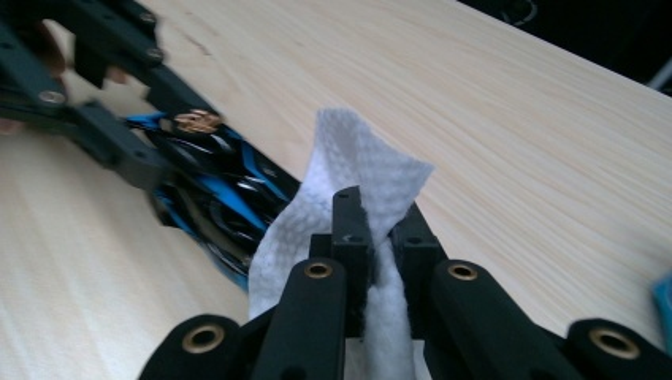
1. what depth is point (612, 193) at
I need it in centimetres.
23.9 centimetres
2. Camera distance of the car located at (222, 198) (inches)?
5.4 inches
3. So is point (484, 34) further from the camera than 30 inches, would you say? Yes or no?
no
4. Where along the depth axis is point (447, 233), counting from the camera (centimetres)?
20.2 centimetres
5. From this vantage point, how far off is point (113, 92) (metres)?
0.254 metres
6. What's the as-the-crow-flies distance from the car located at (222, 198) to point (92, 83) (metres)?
0.121 metres
